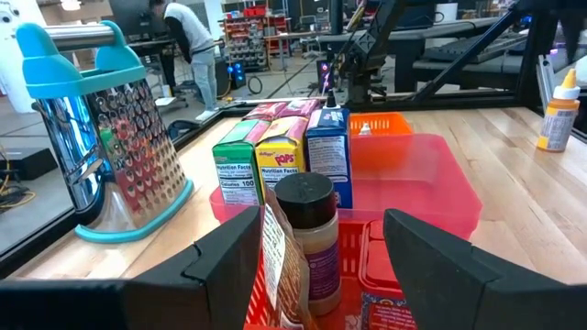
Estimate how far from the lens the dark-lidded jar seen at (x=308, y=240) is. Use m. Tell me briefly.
It's roughly 0.186 m from the lens.
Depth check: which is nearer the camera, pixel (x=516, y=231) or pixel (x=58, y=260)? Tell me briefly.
It looks like pixel (x=516, y=231) is nearer.
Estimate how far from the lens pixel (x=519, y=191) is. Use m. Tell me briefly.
Its depth is about 0.338 m.
